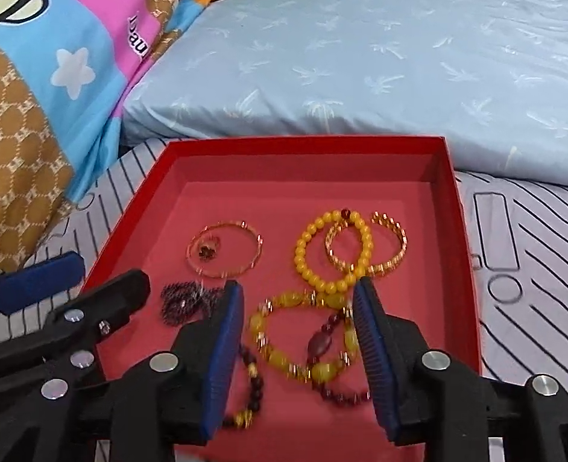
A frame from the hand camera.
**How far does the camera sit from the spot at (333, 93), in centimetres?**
35.6 centimetres

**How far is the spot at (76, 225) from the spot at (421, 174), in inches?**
13.2 inches

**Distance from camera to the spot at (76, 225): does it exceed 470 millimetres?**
no

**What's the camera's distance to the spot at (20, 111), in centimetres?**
30.3 centimetres

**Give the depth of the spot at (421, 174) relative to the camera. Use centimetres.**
29.7 centimetres

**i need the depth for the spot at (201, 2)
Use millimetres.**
643 millimetres

